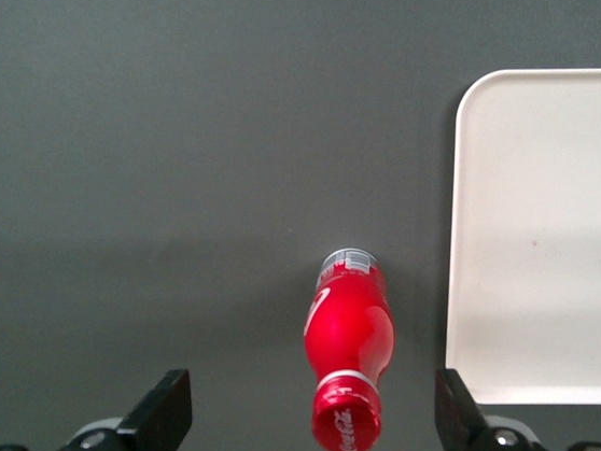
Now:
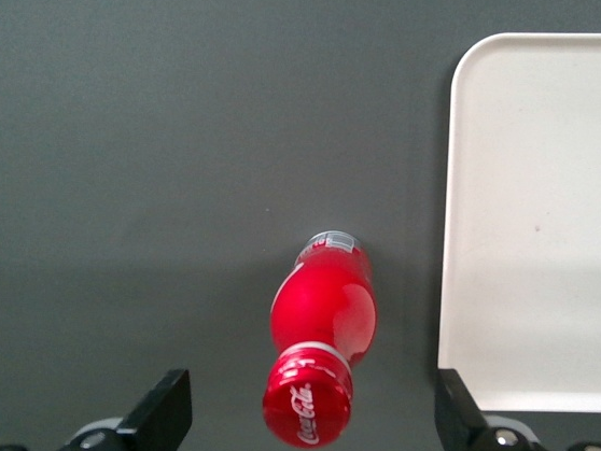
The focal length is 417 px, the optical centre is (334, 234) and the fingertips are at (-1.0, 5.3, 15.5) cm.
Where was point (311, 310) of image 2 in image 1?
[342, 339]
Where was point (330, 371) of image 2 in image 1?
[364, 397]
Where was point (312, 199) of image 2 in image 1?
[330, 219]
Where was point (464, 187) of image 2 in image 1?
[468, 208]
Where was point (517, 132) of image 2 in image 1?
[517, 158]
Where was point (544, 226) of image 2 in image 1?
[540, 241]
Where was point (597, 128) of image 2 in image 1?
[590, 152]
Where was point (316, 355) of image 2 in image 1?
[351, 383]
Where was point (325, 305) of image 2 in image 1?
[353, 332]
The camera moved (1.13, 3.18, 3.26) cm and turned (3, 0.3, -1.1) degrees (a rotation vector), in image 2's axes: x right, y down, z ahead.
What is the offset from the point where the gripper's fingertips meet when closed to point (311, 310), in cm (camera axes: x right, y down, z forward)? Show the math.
Same point in image 1: (342, 339)
Lens distortion: small
Corrected for the turn = (342, 339) rotated by (-3, -0.3, 1.1) degrees = (338, 363)
Parallax in y = 363 - 310 = 53 px
Pixels from centre = 363 - 234 = 129 px
Depth = (focal length * move down - pixels from centre * move ahead) / parallax = (417 * 3.18 - 129 * 3.26) / 53 = (1326.06 - 420.54) / 53 = 905.52 / 53 = 17.1 cm
Right of the camera = (x - centre x) * depth / focal length = (311 - 334) * 17.1 / 417 = -0.9 cm
Down from the camera = (y - centre y) * depth / focal length = (310 - 234) * 17.1 / 417 = 3.1 cm
Offset = (right, down, depth) - fingertips = (-0.9, 3.1, 17.1) - (-1.0, 5.3, 15.5) = (0.1, -2.2, 1.6) cm
Between the fingers? no
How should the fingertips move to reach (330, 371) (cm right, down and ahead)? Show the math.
Same point in image 1: (364, 397)
Lens distortion: small
Corrected for the turn = (364, 397) rotated by (-3, -0.3, 1.1) degrees = (359, 423)
Parallax in y = 423 - 371 = 52 px
Pixels from centre = 423 - 234 = 189 px
Depth = (focal length * move down - pixels from centre * move ahead) / parallax = (417 * 3.18 - 189 * 3.26) / 52 = (1326.06 - 616.14) / 52 = 709.92 / 52 = 13.7 cm
Right of the camera = (x - centre x) * depth / focal length = (330 - 334) * 13.7 / 417 = -0.1 cm
Down from the camera = (y - centre y) * depth / focal length = (371 - 234) * 13.7 / 417 = 4.5 cm
Offset = (right, down, depth) - fingertips = (-0.1, 4.5, 13.7) - (-1.0, 5.3, 15.5) = (0.9, -0.8, -1.8) cm
Between the fingers? yes
